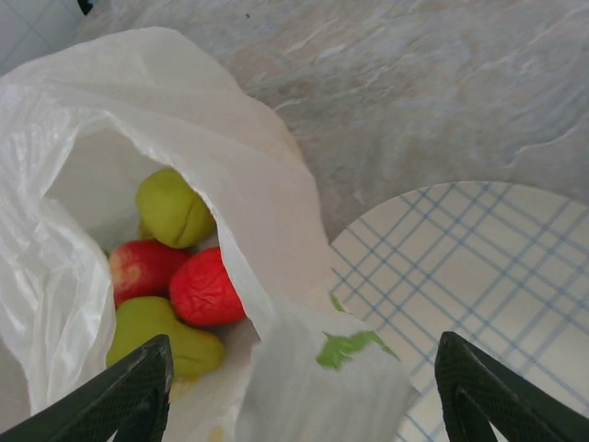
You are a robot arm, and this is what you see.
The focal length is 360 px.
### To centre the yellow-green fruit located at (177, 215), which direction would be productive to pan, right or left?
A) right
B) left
B)

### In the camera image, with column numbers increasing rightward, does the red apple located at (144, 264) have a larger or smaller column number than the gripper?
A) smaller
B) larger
A)

